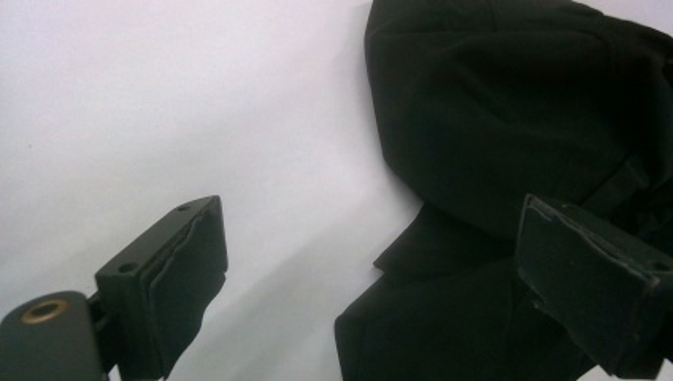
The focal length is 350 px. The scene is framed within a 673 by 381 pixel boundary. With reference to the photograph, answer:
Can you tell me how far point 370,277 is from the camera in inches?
5.73

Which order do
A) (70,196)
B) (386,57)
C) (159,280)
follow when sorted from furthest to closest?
(386,57)
(70,196)
(159,280)

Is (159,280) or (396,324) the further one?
(396,324)

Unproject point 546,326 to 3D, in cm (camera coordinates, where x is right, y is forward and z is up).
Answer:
(8.3, 13.4, -5.3)

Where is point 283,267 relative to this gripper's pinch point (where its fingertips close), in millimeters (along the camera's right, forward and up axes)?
(-31, 28, -24)

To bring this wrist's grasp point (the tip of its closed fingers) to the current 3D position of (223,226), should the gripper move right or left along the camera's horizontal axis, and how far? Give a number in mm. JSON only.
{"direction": "left", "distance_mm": 41}

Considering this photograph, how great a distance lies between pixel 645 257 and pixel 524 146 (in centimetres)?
14.2

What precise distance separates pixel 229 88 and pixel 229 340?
13.1 centimetres

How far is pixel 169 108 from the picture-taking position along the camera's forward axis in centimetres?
17.5

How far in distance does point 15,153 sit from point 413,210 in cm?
17.9

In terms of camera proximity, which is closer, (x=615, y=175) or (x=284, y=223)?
(x=284, y=223)

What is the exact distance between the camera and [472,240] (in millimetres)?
158

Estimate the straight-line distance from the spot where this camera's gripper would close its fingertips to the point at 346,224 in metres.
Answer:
0.045

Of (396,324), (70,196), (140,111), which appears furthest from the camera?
(140,111)

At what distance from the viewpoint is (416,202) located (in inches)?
6.64

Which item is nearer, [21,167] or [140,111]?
[21,167]

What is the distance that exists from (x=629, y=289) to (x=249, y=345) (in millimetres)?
111

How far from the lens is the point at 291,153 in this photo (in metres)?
0.174

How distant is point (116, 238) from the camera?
0.444 ft

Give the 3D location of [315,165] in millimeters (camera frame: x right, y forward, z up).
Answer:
(-11, 172, 12)

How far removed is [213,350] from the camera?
0.121 meters

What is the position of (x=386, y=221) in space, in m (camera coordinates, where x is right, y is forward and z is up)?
(0.023, 0.162, -0.014)

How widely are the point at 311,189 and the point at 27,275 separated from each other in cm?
11.2

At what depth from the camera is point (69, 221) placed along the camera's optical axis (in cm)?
13.6

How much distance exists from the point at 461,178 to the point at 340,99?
8.2cm

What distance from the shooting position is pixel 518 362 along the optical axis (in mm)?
125

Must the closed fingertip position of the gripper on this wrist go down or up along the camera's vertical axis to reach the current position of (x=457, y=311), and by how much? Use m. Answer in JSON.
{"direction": "down", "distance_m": 0.038}
